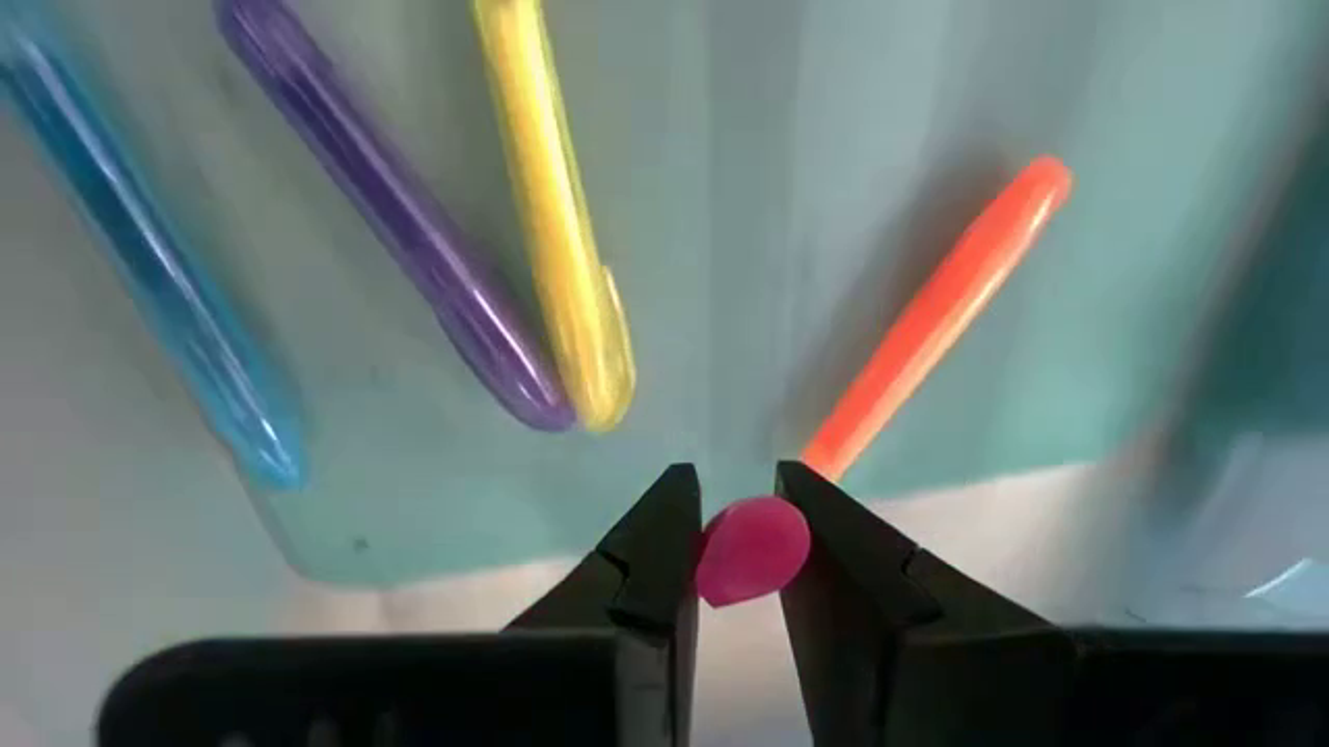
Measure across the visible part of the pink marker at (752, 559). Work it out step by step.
True size ≈ 1.2 cm
Edges: (739, 503), (762, 596)
Size in pixels = √((762 - 739)² + (596 - 503)²) = 96 px
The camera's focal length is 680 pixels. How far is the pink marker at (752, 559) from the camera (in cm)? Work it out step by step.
Distance from the camera = focal length × true size / size in pixels = 680 × 1.2 / 96 = 8.5 cm
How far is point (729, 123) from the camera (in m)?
0.124
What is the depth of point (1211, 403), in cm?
18.1
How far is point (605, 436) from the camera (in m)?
0.159
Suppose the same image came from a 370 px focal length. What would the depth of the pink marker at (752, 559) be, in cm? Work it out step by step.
Distance from the camera = focal length × true size / size in pixels = 370 × 1.2 / 96 = 4.6 cm
